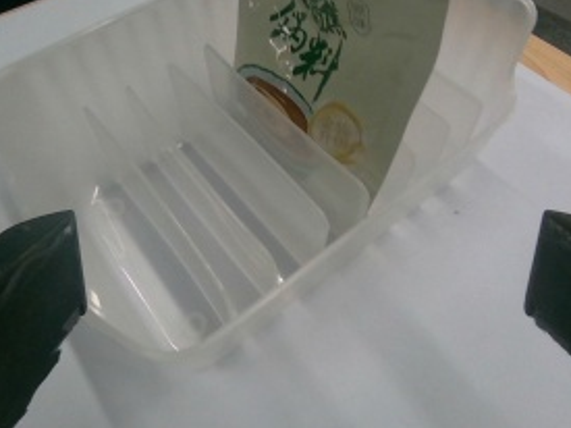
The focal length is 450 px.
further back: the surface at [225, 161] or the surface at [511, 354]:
surface at [225, 161]
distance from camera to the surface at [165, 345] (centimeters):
21.8
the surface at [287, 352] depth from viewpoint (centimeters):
21.6
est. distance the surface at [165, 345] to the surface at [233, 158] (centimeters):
11.2
